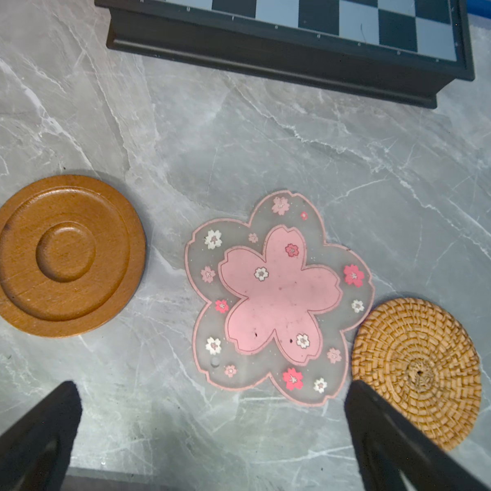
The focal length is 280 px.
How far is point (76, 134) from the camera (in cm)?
22.3
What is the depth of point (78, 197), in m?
0.205
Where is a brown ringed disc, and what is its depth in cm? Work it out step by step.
Pixel: (63, 254)
Opposite edges: (50, 177), (76, 334)
Size in the image = sqrt((76 - 50)^2 + (334 - 177)^2) = 159 px
Physical size ≈ 10.7 cm
Distance from the camera = focal length * physical size / size in the image = 280 * 10.7 / 159 = 18.8 cm
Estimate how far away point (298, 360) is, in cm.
20.9
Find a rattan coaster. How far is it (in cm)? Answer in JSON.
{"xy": [417, 370], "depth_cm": 21.5}
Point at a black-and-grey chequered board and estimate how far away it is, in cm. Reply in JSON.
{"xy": [296, 25], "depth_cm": 22.4}
